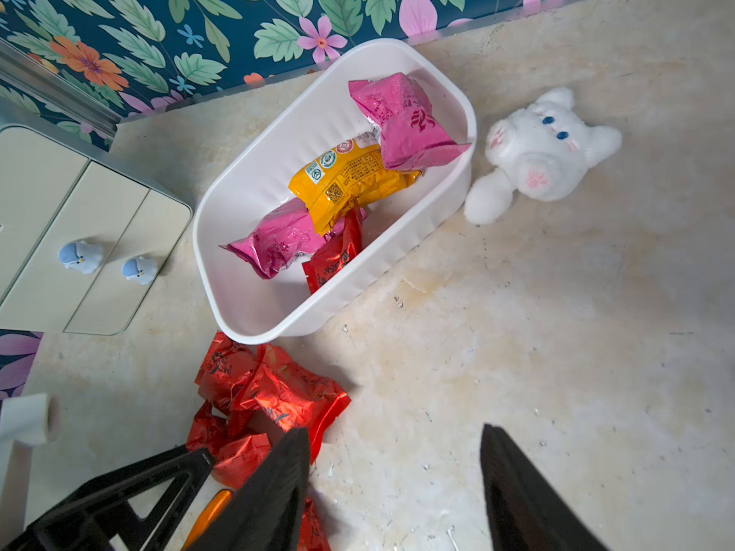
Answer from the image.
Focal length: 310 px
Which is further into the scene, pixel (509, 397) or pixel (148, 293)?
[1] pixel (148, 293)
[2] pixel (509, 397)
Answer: [1] pixel (148, 293)
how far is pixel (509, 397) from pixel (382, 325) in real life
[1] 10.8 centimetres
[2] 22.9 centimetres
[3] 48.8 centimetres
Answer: [1] 10.8 centimetres
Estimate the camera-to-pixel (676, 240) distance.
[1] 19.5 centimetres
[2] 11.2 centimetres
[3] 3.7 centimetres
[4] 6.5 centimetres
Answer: [1] 19.5 centimetres
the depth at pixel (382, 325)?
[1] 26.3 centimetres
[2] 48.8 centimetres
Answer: [1] 26.3 centimetres
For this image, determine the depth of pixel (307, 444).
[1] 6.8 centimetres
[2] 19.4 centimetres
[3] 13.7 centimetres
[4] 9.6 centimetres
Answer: [4] 9.6 centimetres
